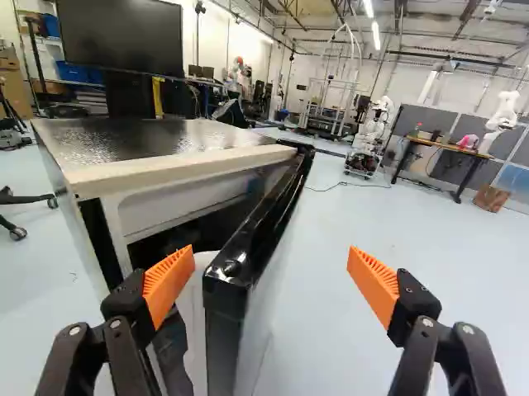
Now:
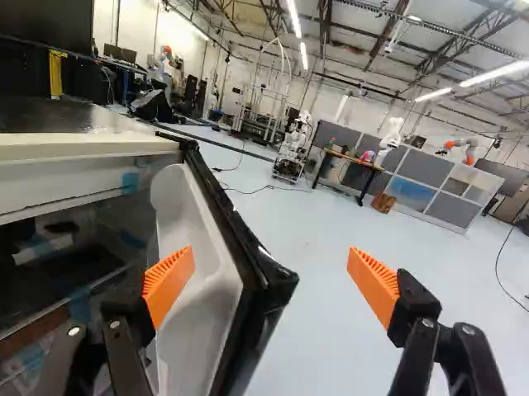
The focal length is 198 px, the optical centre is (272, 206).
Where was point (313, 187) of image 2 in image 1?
[393, 182]
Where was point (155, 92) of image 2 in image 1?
[231, 102]
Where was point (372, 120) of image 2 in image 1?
[468, 97]
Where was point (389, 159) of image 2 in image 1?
[500, 144]
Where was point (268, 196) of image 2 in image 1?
[342, 194]
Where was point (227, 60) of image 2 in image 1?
[291, 58]
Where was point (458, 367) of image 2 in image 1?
on the gripper
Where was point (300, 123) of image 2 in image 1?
[378, 111]
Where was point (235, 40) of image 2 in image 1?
[299, 36]
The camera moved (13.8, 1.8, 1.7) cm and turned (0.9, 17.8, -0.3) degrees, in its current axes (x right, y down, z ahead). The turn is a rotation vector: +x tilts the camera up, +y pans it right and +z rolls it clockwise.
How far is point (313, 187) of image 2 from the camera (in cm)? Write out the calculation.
Same point in image 1: (393, 182)
Lens distortion: small
With the camera's turn undone = (393, 182) rotated by (-0.9, -17.8, 0.3) degrees = (320, 188)
Disparity in x = 320 - 313 = 7 px, too small to triangulate
Depth ≈ 374.6 cm
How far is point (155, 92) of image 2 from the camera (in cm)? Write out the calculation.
Same point in image 1: (231, 102)
Lens distortion: small
With the camera's turn undone = (231, 102) rotated by (-0.9, -17.8, 0.3) degrees = (161, 93)
Disparity in x = 161 - 155 = 6 px, too small to triangulate
Depth ≈ 429.5 cm
